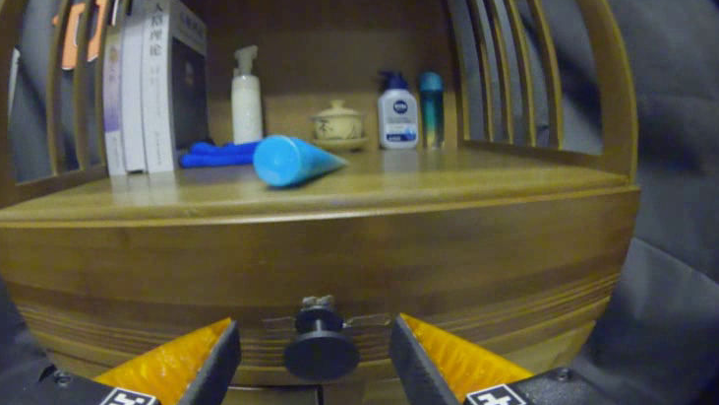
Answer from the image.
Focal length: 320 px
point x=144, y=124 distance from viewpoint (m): 0.339
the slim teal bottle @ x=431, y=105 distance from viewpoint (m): 0.571
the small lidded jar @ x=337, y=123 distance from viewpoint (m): 0.509
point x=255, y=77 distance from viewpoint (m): 0.531
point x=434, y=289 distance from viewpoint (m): 0.161
